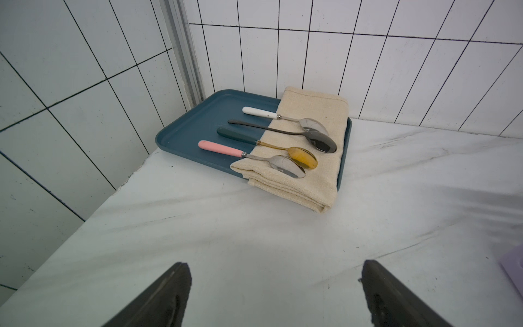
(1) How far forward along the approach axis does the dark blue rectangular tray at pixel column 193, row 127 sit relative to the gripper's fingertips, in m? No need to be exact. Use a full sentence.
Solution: In the pointing direction, the distance still to close between the jaws and the dark blue rectangular tray at pixel column 193, row 127 is 0.28 m.
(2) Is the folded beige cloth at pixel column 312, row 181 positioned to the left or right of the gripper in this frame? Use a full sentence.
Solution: With the gripper as reference, the folded beige cloth at pixel column 312, row 181 sits to the right.
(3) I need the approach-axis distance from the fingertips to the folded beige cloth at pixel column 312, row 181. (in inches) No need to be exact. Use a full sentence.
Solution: The forward offset of the folded beige cloth at pixel column 312, row 181 from the gripper's fingertips along the gripper's axis is 6 in.
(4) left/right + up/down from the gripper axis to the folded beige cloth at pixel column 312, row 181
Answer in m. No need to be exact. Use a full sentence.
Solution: In the gripper's frame, pointing the fingers straight at the folded beige cloth at pixel column 312, row 181 calls for a shift of 0.06 m right and 0.04 m down.
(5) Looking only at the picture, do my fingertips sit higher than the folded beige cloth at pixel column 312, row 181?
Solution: No.
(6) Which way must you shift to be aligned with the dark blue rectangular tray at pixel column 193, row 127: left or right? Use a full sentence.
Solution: For alignment with the dark blue rectangular tray at pixel column 193, row 127, the direction of travel is left.
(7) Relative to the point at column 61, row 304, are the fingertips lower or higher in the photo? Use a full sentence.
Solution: In the photo, the fingertips appear higher than the point at column 61, row 304.
